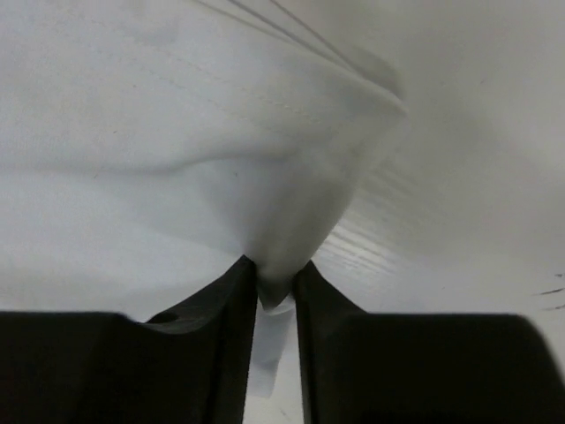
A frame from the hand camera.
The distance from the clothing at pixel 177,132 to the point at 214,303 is 7 centimetres.
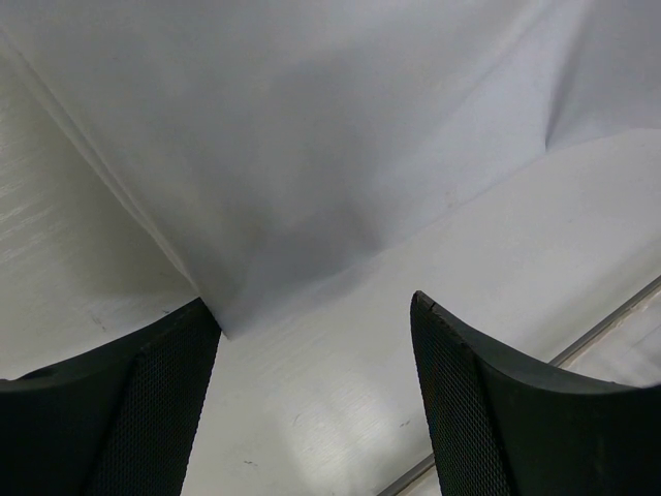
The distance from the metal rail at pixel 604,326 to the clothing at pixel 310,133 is 37 centimetres.
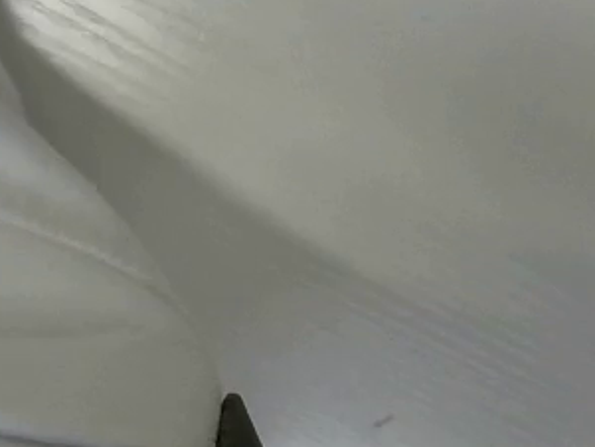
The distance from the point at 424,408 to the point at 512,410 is 3 centimetres.
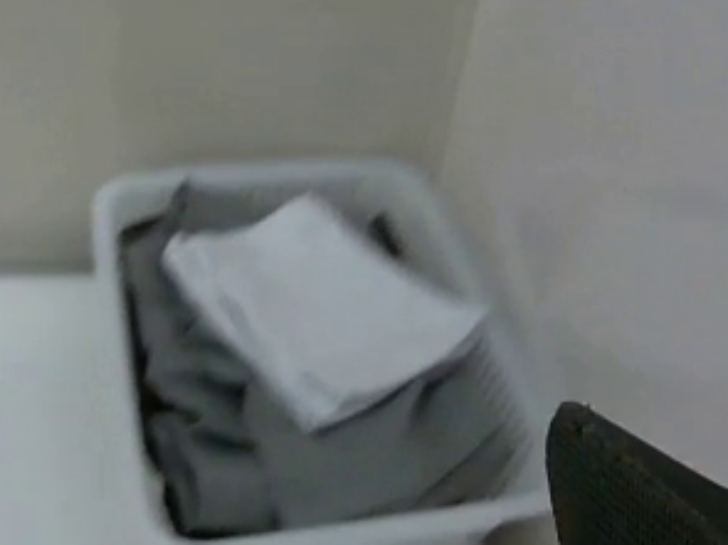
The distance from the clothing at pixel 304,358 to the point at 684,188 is 25 centimetres.
